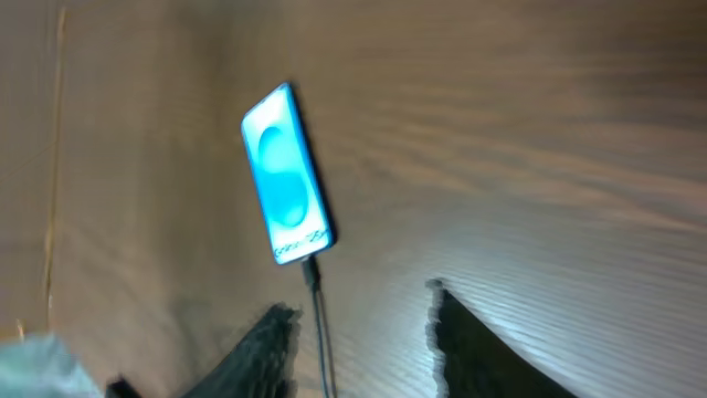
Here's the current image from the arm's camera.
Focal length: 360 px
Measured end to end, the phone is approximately 158 millimeters.
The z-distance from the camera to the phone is 322 millimeters.
